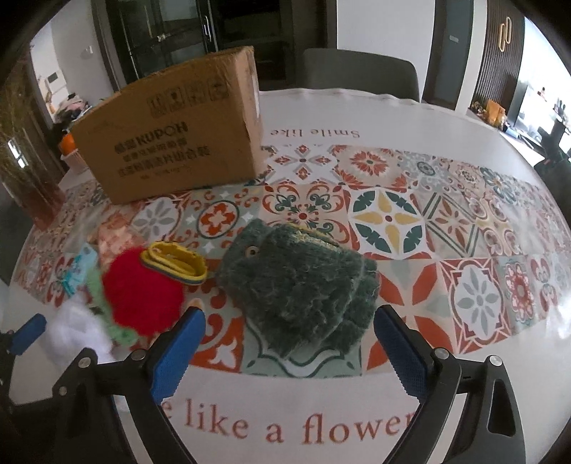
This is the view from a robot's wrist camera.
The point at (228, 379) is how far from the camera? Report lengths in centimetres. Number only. 14.3
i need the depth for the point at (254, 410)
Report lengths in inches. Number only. 5.1
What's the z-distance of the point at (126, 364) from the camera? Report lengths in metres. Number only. 0.057
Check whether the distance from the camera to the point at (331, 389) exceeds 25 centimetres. No.
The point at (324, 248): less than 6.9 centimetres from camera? No.
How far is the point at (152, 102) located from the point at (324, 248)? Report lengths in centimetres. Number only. 21.1
